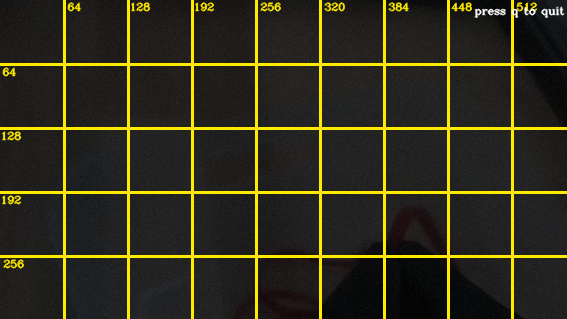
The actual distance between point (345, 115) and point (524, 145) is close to 111 mm.
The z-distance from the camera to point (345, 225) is 246 mm.
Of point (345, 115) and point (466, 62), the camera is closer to point (345, 115).
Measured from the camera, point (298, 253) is 230 mm away.
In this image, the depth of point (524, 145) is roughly 306 mm.
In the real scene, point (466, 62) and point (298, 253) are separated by 191 mm, point to point.
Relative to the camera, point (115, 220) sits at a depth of 225 mm.
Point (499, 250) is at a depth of 254 mm.
